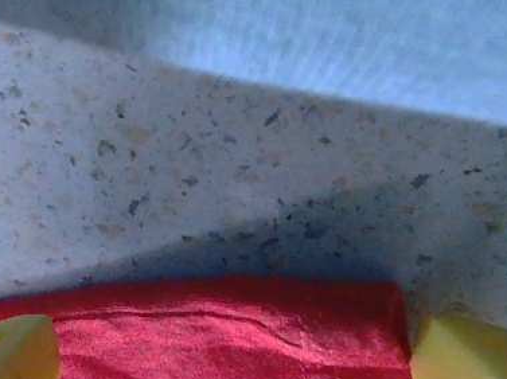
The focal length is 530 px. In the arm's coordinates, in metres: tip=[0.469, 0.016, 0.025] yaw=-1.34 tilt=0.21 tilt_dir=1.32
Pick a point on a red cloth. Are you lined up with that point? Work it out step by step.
Red cloth: pixel (226, 368)
Spot straight below the gripper: (241, 314)
Error right in the picture ≈ -0.003 m
Error up in the picture ≈ -0.015 m
Picture right, in the arm's axes = (cos(yaw), sin(yaw)) = (cos(-1.34), sin(-1.34)) = (0.229, -0.973)
Picture up, in the arm's axes = (-sin(yaw), cos(yaw)) = (0.973, 0.229)
Move = error right · picture right + error up · picture up = -0.003 · (0.229, -0.973) + (-0.015) · (0.973, 0.229) = (-0.015, -0.001) m
Goal = tip + move = (0.469, 0.016) + (-0.015, -0.001) = (0.454, 0.015) m
Distance to move = √((-0.015)² + (-0.001)²) = 0.015 m
Lined up (within 0.02 m)? 0.015 < 0.02, so yes
